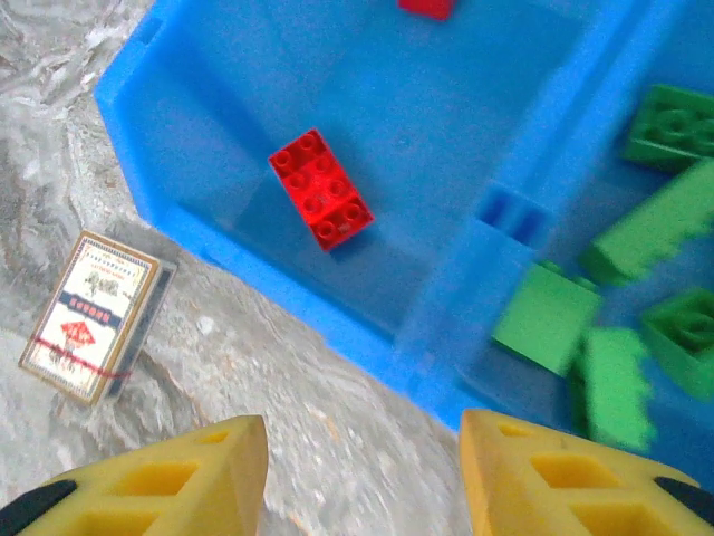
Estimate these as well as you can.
Q: In terms of the image's left and right, which way does the red lego at 333,209 go to reach the green lego at 677,326?
[1] right [2] left
A: [1] right
Q: Would advancing the gripper 300 mm along its pointing direction carry the fingertips beyond the point level with the red lego at 333,209?
[1] Yes [2] No
A: [1] Yes
